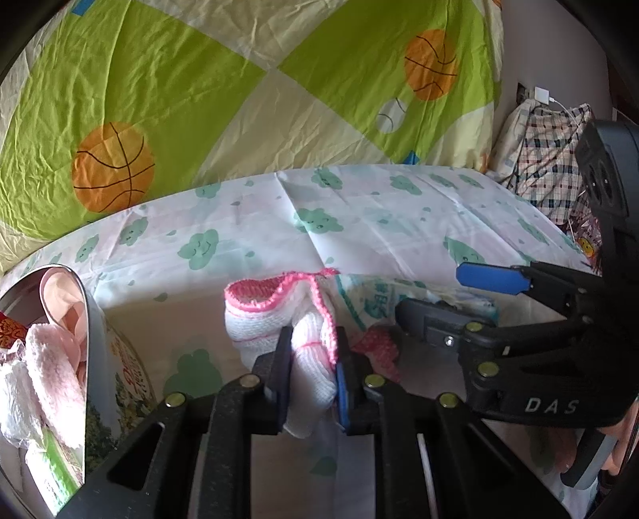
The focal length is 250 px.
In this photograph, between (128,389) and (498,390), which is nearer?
(498,390)

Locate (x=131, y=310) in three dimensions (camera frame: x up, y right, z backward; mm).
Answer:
(-33, -160, -170)

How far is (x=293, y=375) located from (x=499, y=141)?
2.353ft

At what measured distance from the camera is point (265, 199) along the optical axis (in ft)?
0.98

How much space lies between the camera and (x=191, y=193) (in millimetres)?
321

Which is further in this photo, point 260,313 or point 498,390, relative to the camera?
point 260,313

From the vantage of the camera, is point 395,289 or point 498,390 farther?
point 395,289

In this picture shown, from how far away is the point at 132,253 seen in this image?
229 millimetres

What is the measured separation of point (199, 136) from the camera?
27.7 cm

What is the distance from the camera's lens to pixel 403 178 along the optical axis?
0.36m

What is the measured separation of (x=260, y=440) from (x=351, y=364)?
0.07 m

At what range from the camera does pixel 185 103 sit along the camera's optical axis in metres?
0.23

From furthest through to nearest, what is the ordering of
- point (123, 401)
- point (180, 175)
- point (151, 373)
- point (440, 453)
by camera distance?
point (180, 175)
point (151, 373)
point (123, 401)
point (440, 453)

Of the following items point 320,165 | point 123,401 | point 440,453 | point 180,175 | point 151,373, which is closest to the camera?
point 440,453

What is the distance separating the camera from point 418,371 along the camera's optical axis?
136mm

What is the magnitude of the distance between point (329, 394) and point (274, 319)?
0.04 metres

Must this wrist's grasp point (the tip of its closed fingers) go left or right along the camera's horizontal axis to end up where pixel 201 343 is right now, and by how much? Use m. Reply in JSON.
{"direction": "left", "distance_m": 0.077}

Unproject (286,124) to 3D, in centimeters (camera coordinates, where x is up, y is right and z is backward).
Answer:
(22.5, -4.0, -31.9)

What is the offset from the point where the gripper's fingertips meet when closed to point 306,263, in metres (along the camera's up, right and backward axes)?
(0.043, -0.005, -0.081)

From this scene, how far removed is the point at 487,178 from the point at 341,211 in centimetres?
42.2

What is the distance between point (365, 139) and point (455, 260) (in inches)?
10.77

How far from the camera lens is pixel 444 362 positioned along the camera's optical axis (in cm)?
13.9

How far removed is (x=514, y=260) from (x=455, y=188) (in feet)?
0.62

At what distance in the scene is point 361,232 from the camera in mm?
243

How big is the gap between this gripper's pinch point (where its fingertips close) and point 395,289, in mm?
54

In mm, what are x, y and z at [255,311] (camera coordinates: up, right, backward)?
(-17, -25, -105)

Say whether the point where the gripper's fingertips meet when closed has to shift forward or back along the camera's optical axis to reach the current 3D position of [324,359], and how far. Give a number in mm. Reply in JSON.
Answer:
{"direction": "back", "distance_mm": 38}
